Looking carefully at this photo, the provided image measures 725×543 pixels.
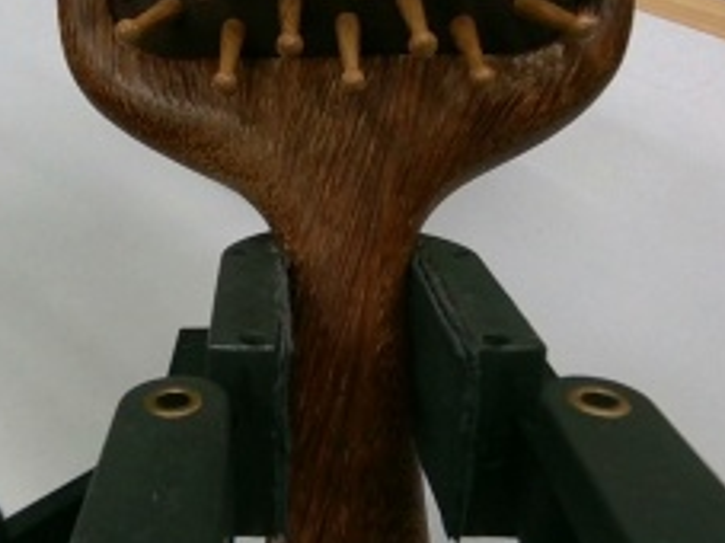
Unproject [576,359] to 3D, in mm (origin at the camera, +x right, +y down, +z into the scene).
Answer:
(69, 29, 237)

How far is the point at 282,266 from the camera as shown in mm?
81

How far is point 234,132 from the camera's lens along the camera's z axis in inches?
3.08

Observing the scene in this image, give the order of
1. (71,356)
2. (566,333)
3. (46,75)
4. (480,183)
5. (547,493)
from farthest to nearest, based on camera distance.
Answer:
(46,75), (480,183), (566,333), (71,356), (547,493)

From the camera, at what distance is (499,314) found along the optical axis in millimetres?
74

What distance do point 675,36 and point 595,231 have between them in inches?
6.65

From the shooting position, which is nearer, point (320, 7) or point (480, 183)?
point (320, 7)

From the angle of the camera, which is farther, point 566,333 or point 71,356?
point 566,333

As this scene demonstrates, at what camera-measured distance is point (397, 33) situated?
3.04 inches

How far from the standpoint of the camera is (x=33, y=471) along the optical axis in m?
0.192

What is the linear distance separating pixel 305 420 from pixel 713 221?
253mm

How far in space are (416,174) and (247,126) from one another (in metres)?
0.020

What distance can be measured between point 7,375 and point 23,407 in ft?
0.046

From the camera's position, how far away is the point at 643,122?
328mm

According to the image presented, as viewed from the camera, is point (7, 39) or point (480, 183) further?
point (7, 39)

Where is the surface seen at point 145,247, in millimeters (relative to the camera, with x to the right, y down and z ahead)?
(-82, -9, 254)

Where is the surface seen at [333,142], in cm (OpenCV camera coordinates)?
(-0.3, -1.5, 7.9)

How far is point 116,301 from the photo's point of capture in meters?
0.235

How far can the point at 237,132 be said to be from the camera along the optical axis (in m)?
0.078

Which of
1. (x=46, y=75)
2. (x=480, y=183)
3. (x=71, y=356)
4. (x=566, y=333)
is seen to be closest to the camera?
(x=71, y=356)

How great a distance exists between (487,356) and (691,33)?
381 millimetres

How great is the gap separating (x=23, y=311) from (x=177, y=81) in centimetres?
18.2

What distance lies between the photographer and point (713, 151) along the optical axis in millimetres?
317
